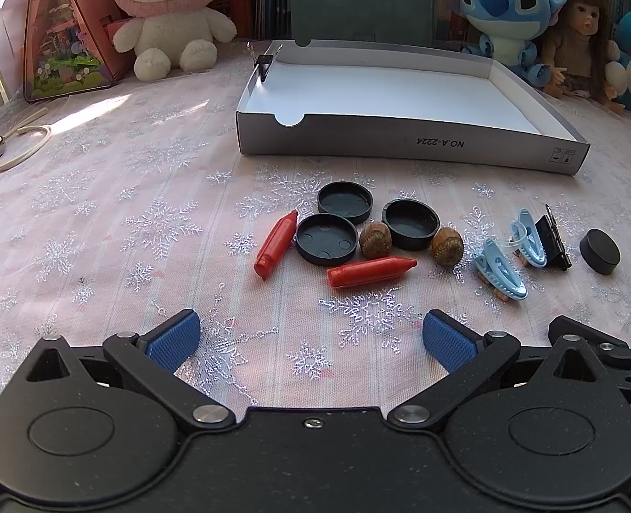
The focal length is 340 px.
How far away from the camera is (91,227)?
0.625ft

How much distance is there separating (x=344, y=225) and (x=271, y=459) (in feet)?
0.496

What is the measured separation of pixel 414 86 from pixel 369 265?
277mm

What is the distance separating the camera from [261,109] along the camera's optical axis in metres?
0.279

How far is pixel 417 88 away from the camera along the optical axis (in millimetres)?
338

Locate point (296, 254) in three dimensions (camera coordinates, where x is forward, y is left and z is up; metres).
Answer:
(0.182, 0.010, 0.001)

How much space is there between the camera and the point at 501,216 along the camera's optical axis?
206 mm

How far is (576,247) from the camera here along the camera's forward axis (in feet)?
0.616

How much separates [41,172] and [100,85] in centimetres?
22.3

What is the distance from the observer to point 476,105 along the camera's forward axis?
0.320 meters

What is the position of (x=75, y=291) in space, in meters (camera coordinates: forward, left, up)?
(0.159, 0.136, -0.022)

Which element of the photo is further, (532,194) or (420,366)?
(532,194)

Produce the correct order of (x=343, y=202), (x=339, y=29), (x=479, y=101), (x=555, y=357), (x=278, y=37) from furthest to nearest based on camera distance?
1. (x=278, y=37)
2. (x=339, y=29)
3. (x=479, y=101)
4. (x=343, y=202)
5. (x=555, y=357)

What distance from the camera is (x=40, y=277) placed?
0.532 ft

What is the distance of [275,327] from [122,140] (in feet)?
0.765

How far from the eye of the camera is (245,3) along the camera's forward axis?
0.425m

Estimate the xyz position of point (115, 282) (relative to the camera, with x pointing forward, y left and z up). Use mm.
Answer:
(165, 109, -16)

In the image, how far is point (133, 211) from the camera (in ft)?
0.657

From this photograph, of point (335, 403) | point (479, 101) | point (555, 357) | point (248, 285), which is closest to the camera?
point (555, 357)

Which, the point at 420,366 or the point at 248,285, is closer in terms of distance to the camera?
the point at 420,366

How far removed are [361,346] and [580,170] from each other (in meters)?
0.289

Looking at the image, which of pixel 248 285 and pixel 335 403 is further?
pixel 248 285
